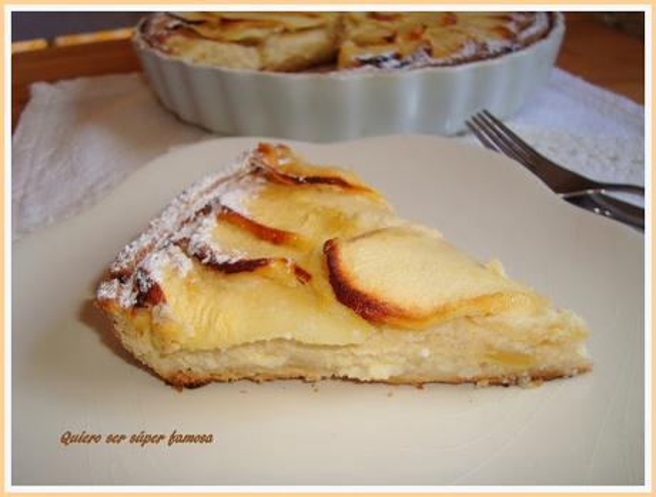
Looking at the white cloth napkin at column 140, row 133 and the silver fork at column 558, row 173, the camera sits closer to the silver fork.
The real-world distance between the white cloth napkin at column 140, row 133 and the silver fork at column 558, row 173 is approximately 20.4 cm.
